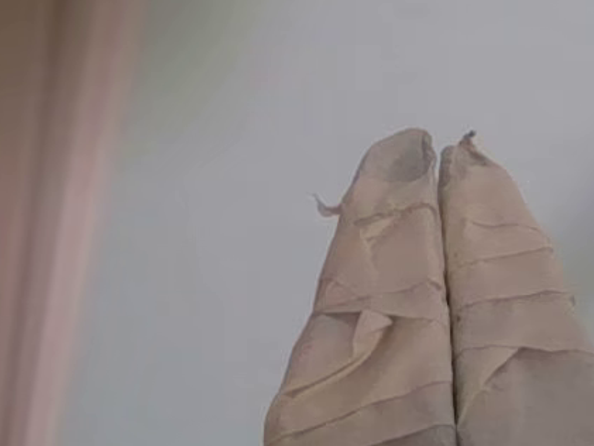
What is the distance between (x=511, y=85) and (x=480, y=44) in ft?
0.072

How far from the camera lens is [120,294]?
1.083ft

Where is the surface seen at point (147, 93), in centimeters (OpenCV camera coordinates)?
(-4.2, -3.7, 26.3)

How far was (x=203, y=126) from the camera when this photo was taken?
276 mm

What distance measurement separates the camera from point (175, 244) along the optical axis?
0.315 meters

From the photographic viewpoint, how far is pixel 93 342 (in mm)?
348

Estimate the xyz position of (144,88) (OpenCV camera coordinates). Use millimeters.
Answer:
(-43, -38, 261)

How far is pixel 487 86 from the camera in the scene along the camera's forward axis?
0.282 metres

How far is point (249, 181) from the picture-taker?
0.297m

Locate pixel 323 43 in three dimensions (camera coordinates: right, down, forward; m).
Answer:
(0.008, -0.051, 0.258)

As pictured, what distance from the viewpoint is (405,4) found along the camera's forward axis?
0.253 metres

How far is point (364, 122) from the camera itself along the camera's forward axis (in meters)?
0.285

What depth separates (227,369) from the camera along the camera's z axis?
38.0cm
